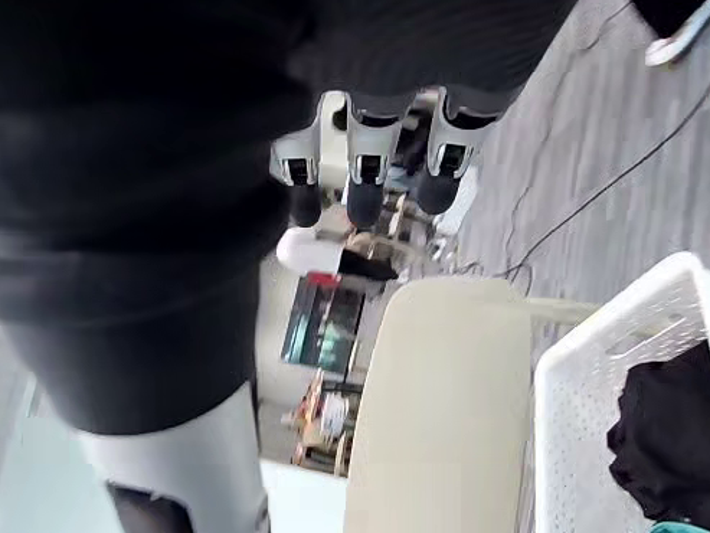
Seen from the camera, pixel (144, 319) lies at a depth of 5.9 centimeters.
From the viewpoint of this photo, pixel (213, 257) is 5.8 centimeters away.
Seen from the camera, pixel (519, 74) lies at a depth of 7.1 centimeters.
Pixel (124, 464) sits 7.2 centimeters from the camera.
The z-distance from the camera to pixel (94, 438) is 7.1 centimeters.
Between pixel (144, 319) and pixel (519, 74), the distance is 6.8 centimeters.
